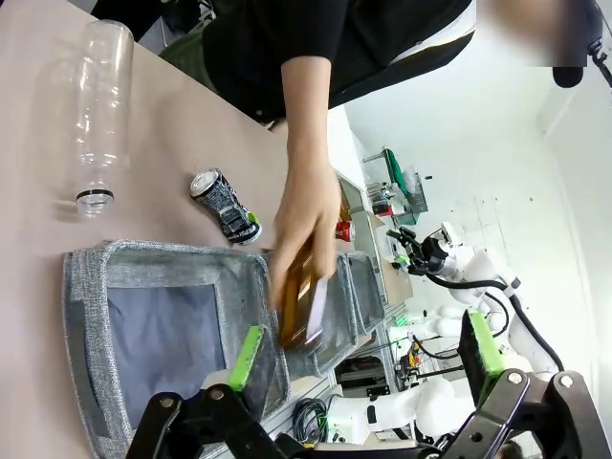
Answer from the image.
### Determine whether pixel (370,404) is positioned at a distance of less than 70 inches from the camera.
yes

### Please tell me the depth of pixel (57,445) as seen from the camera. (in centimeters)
approx. 21.6 centimeters

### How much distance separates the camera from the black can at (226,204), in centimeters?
approx. 51.4 centimeters

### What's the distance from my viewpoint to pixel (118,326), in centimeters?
approx. 32.9 centimeters

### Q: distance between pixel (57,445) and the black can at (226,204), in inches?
approx. 15.6 inches

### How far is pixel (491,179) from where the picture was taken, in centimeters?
approx. 311.3 centimeters

